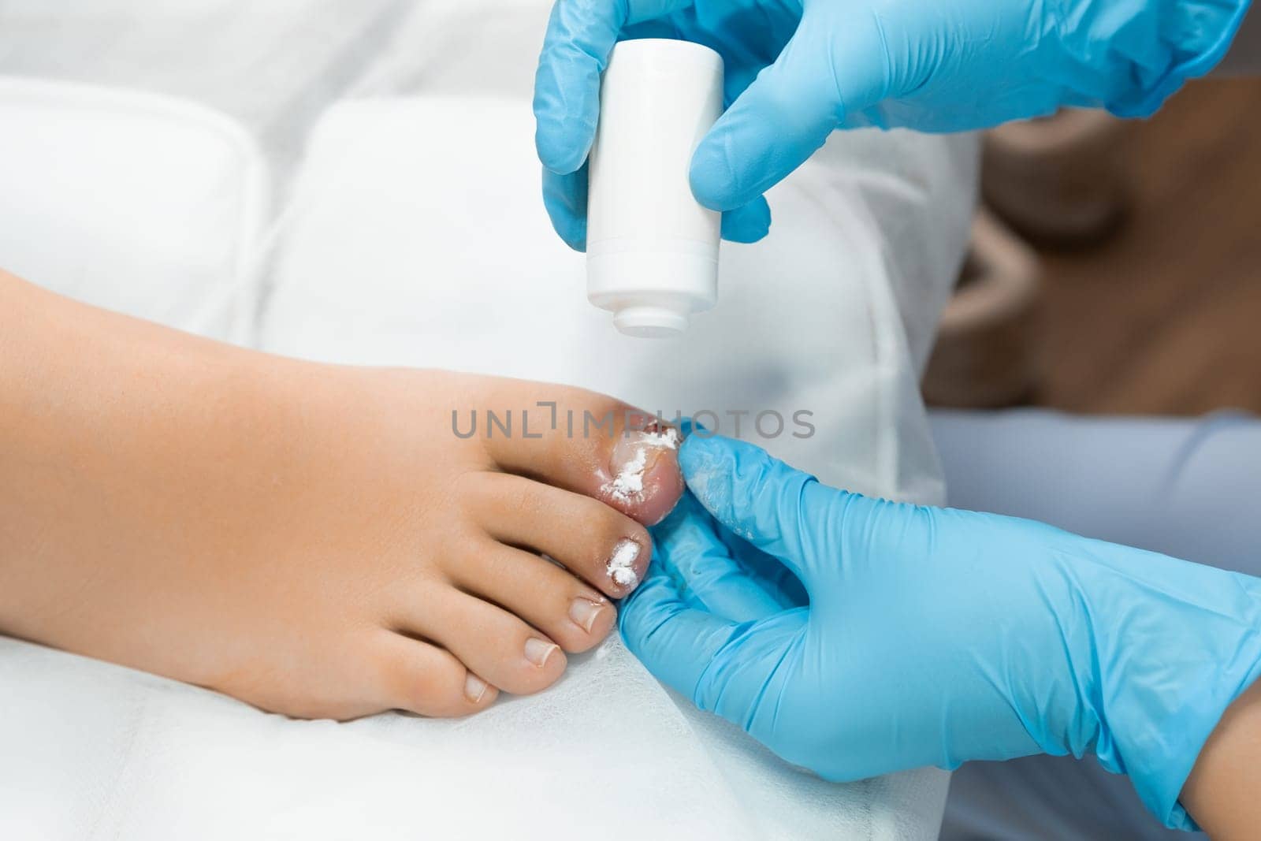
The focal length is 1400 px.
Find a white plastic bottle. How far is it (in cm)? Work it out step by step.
Position in the image: (652, 187)
Endpoints: (645, 336), (660, 38)
Size in pixels = sqrt((660 - 645)**2 + (336 - 38)**2) = 298 px
True size ~ 8.7 cm
Distance = focal length * true size / size in pixels = 1400 * 8.7 / 298 = 40.9 cm
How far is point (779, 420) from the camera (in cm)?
50.1
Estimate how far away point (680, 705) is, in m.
0.453
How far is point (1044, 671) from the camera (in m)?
0.414
